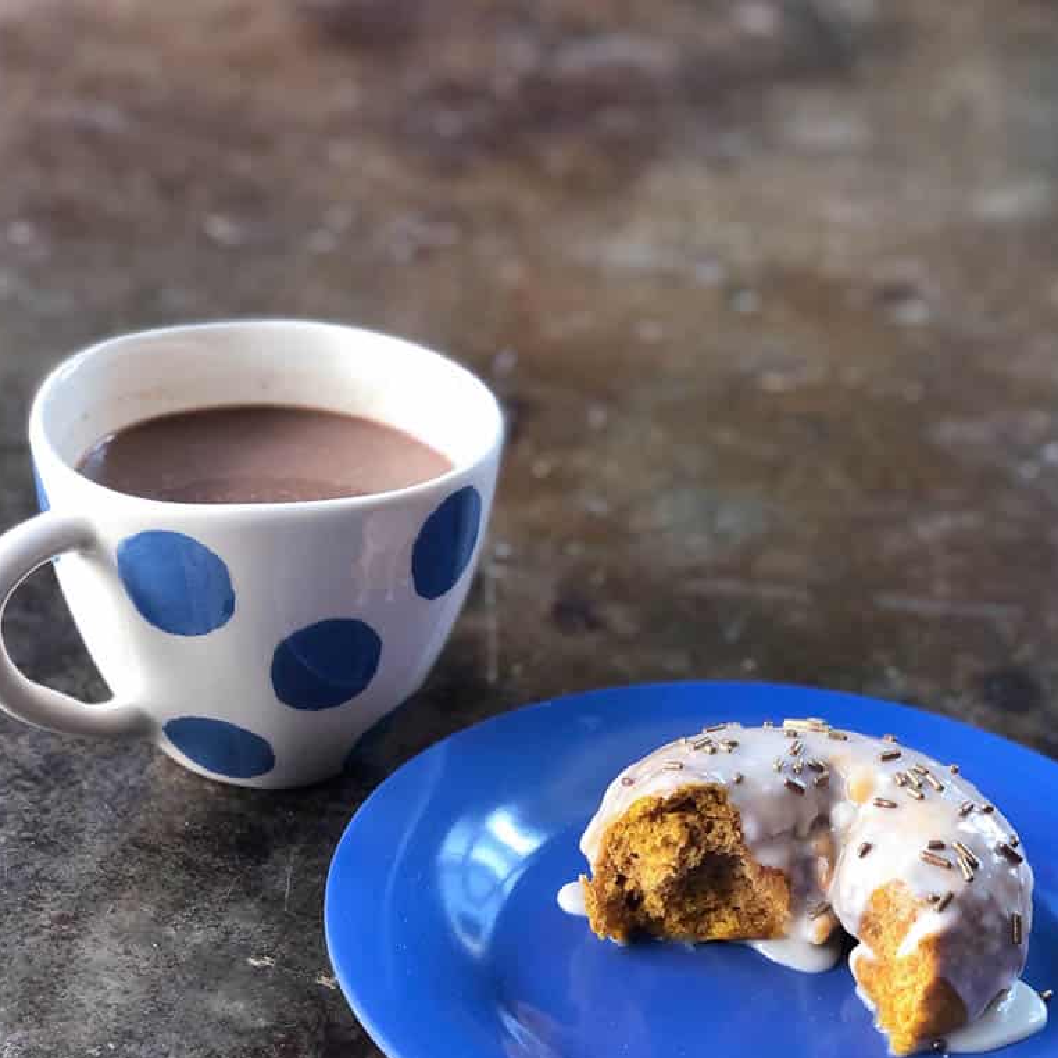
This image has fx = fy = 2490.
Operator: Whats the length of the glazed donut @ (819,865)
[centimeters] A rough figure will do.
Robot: 9 centimeters
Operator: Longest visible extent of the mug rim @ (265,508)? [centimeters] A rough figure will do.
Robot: 10 centimeters
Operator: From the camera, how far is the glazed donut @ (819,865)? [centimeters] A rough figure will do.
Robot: 51 centimeters
